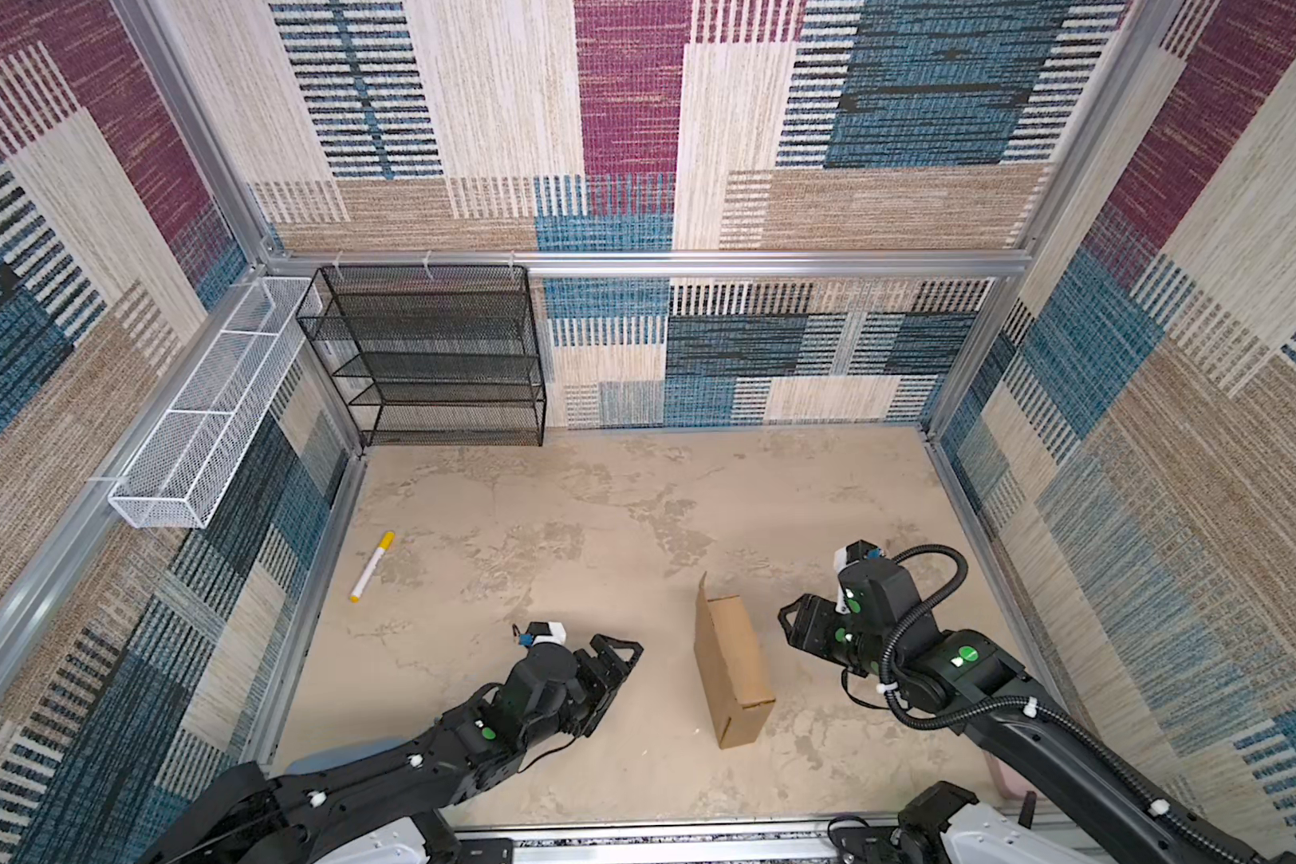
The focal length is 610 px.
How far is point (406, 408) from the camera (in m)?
1.214
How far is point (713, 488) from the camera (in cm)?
115.7
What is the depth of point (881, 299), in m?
1.075
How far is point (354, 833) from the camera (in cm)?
49.9
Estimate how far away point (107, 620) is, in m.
0.663
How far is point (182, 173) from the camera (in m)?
0.793
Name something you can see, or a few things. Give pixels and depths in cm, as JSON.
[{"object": "black wire mesh shelf", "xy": [423, 354], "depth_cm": 112.6}, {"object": "white wire mesh basket", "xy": [184, 469], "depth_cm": 71.8}]
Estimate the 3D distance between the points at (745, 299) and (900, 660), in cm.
69.7
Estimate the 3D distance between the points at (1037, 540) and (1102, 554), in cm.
14.1
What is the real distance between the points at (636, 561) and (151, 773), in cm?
70.0
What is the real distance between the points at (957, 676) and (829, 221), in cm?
72.4
